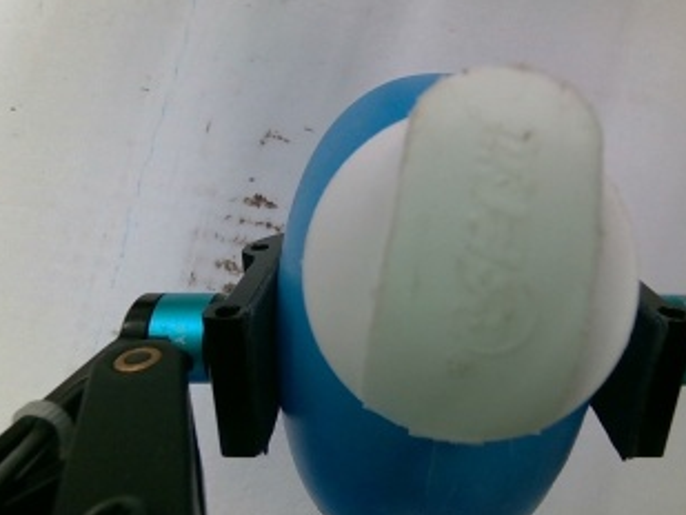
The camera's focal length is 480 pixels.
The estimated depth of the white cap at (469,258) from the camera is 6 centimetres.
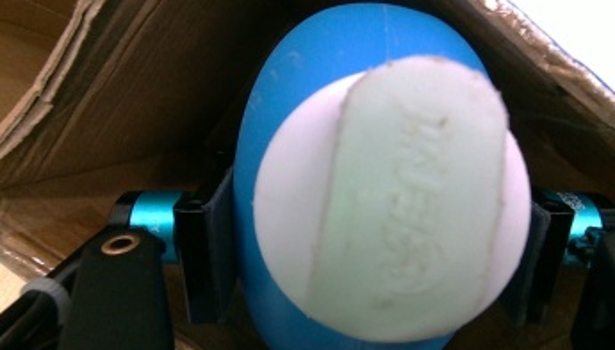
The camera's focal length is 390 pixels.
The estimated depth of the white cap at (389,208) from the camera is 6 centimetres.
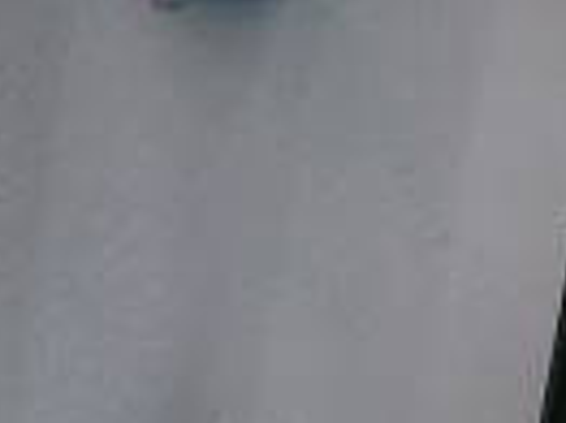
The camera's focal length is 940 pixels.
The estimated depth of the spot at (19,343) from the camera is 23 centimetres.
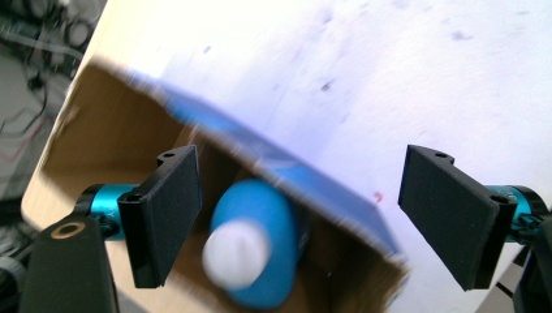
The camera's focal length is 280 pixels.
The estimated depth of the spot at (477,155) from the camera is 29 centimetres.
